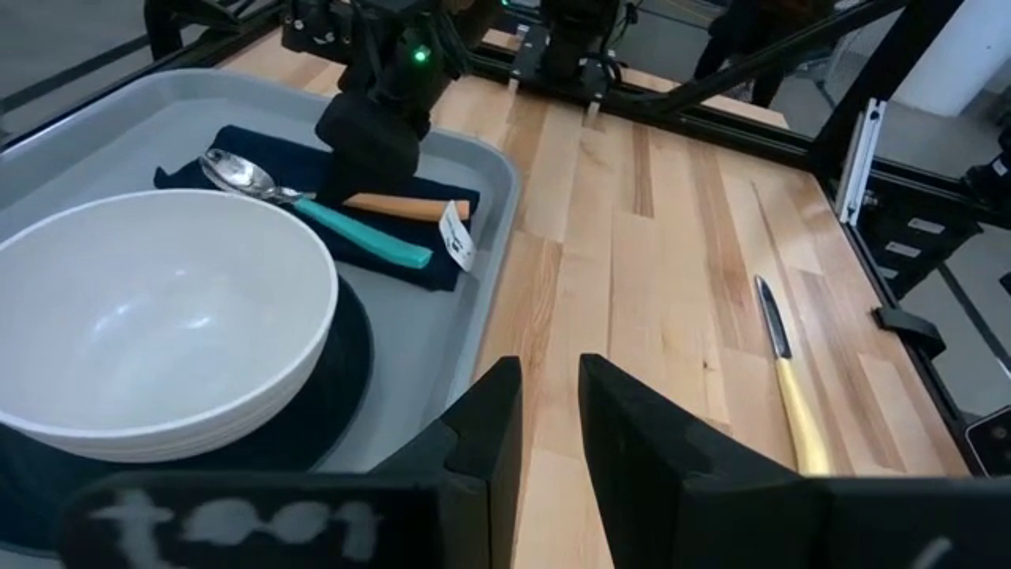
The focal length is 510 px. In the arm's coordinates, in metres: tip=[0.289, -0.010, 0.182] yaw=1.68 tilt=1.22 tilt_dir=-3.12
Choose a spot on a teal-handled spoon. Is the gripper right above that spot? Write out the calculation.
Teal-handled spoon: at (340, 217)
Where the gripper would land: below the picture
Offset right in the picture ≈ -0.106 m
Offset up in the picture ≈ 0.254 m
Picture right, in the arm's axes = (cos(yaw), sin(yaw)) = (cos(1.68), sin(1.68)) = (-0.109, 0.994)
Picture up, in the arm's axes = (-sin(yaw), cos(yaw)) = (-0.994, -0.109)
Move = offset right × picture right + offset up × picture up = -0.106 × (-0.109, 0.994) + 0.254 × (-0.994, -0.109) = (-0.241, -0.133) m
Target = tip + move = (0.289, -0.010) + (-0.241, -0.133) = (0.048, -0.143) m
Length of the move = √((-0.241)² + (-0.133)²) = 0.275 m
Lined up (within 0.02 m)? 0.275 ≥ 0.02, so no
